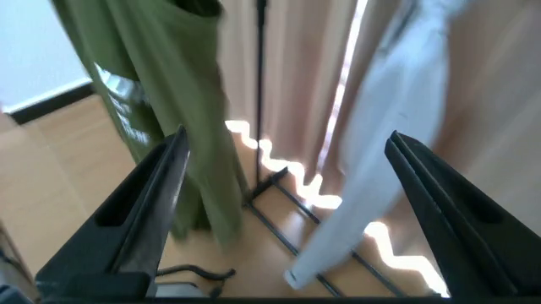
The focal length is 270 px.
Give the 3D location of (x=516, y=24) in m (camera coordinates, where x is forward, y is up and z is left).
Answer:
(0.470, 0.221, -0.423)

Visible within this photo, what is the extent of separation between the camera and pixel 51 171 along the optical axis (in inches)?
49.56

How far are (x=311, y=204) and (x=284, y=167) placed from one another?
8.35 inches

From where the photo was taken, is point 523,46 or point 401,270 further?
point 401,270

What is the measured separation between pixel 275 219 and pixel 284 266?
0.611 feet

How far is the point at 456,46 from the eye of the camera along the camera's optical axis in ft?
1.813

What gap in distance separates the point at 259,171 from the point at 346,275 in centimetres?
55.3

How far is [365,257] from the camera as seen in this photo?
1.018 metres

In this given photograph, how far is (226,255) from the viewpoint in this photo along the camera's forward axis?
1.031 m

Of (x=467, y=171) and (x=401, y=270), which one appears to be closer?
(x=467, y=171)

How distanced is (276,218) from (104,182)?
2.555 feet

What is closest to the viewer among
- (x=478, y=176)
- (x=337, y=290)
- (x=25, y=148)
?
(x=478, y=176)

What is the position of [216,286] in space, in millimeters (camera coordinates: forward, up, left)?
(959, -466, 183)

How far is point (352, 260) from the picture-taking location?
1.010m

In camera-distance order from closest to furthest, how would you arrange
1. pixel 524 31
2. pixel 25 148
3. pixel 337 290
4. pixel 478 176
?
1. pixel 524 31
2. pixel 478 176
3. pixel 337 290
4. pixel 25 148

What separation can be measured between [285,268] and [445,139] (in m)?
0.668

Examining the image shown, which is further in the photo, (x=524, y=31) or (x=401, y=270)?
(x=401, y=270)

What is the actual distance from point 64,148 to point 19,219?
0.373m

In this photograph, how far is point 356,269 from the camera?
98.5cm

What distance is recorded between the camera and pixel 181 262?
101.5 cm

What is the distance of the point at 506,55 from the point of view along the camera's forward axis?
506mm

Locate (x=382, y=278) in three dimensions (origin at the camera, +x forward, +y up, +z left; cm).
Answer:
(97.0, -44.3, -40.0)

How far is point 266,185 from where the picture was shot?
1205mm
